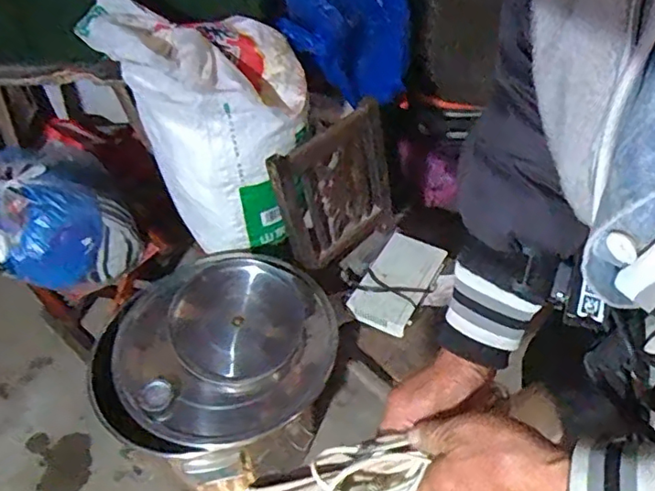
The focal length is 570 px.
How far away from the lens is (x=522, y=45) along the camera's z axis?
1.266ft

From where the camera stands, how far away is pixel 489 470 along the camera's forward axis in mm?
355

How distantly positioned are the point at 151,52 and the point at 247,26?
18.7 centimetres

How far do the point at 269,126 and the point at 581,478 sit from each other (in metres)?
0.824

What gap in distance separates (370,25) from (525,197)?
39.29 inches

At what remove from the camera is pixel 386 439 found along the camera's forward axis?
0.468m

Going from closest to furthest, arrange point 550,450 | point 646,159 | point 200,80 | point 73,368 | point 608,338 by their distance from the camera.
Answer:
1. point 646,159
2. point 550,450
3. point 608,338
4. point 200,80
5. point 73,368

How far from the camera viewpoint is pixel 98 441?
1.302 metres

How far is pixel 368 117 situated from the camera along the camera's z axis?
1081 millimetres

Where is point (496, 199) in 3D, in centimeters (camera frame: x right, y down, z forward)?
(12.5, -3.4, 41.2)

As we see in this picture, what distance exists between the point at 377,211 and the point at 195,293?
430mm

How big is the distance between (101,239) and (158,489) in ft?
1.731

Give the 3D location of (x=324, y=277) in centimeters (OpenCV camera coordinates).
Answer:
(-0.2, 6.7, 119.0)

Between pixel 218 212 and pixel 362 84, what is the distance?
1.408ft

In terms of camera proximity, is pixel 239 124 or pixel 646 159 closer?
pixel 646 159

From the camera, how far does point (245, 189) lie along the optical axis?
3.563ft

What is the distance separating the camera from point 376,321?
1.080 metres

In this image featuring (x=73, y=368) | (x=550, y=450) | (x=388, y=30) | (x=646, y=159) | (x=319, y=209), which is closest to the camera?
(x=646, y=159)

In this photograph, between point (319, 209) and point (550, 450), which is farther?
point (319, 209)

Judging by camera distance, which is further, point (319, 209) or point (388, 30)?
point (388, 30)

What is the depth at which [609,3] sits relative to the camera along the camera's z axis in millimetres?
217

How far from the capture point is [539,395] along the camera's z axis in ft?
1.690

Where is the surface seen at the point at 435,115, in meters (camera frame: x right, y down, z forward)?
(0.325, -0.383, 1.700)
